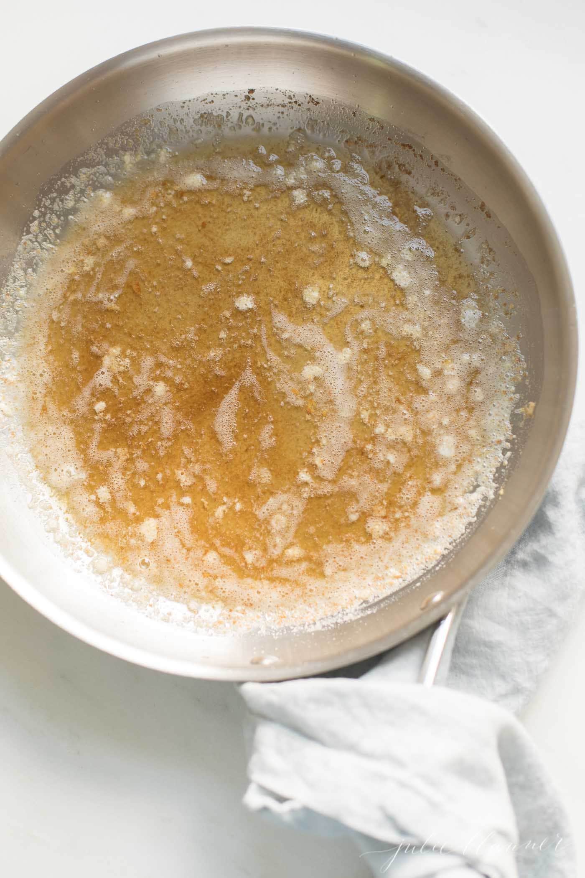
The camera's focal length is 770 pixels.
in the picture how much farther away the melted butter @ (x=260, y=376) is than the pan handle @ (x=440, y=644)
Roughly 5.7 cm.
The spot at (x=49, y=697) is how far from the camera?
Roughly 35.0 cm.
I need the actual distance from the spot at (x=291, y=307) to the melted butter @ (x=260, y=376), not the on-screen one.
Roughly 3.7 cm.
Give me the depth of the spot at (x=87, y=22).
Roughly 35.9 cm.
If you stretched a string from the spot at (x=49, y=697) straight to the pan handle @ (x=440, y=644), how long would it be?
Roughly 17.8 cm.
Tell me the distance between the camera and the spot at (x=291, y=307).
Roughly 37.0 cm.
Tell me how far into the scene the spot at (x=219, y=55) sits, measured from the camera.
Roughly 34.0 cm.
